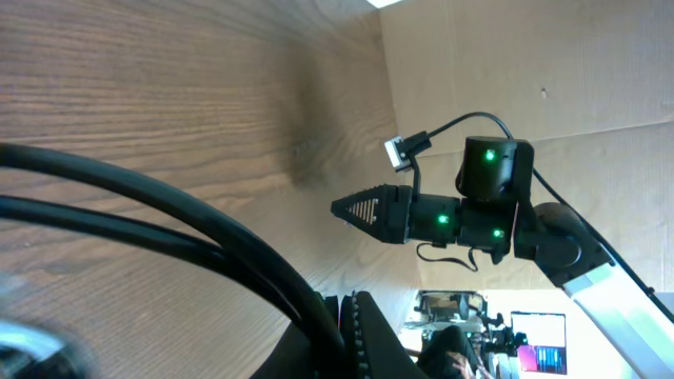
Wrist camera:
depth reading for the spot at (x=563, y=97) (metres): 0.783
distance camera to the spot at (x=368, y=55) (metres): 0.807
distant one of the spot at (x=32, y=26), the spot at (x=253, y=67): spot at (x=253, y=67)
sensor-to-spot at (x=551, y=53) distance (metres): 0.771
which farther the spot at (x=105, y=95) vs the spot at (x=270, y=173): spot at (x=270, y=173)
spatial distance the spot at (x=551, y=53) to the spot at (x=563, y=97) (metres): 0.105
